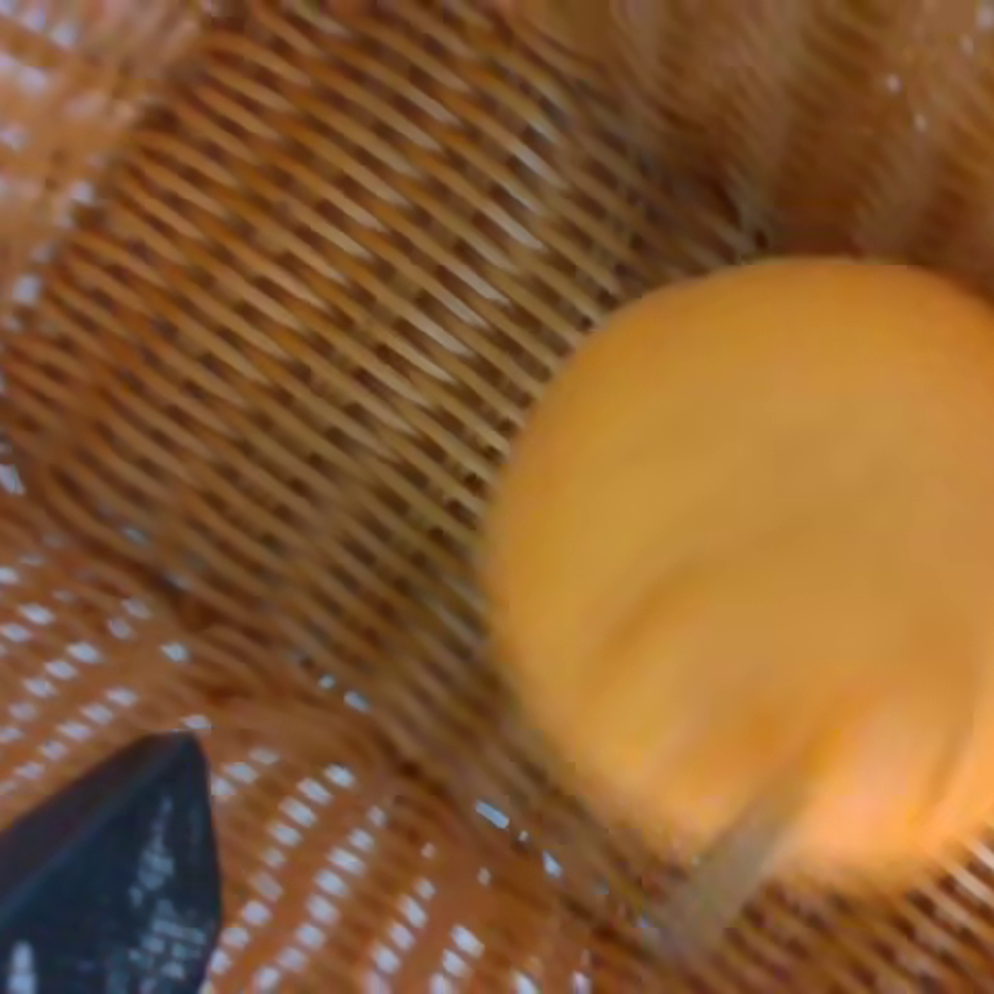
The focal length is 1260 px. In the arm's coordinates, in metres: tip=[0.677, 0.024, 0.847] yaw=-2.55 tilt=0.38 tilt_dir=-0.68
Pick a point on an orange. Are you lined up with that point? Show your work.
Orange: at (819, 547)
Going straight down, the gripper lands at: (708, 643)
Error right in the picture ≈ 0.015 m
Error up in the picture ≈ 0.022 m
Picture right, in the arm's axes = (cos(yaw), sin(yaw)) = (cos(-2.55), sin(-2.55)) = (-0.830, -0.558)
Picture up, in the arm's axes = (-sin(yaw), cos(yaw)) = (0.558, -0.830)
Move = error right × picture right + error up × picture up = 0.015 × (-0.830, -0.558) + 0.022 × (0.558, -0.830) = (0.000, -0.027) m
Target = tip + move = (0.677, 0.024) + (0.000, -0.027) = (0.677, -0.003) m
Length of the move = √(0.000² + (-0.027)²) = 0.027 m
Lined up (within 0.02 m)? 0.027 ≥ 0.02, so no
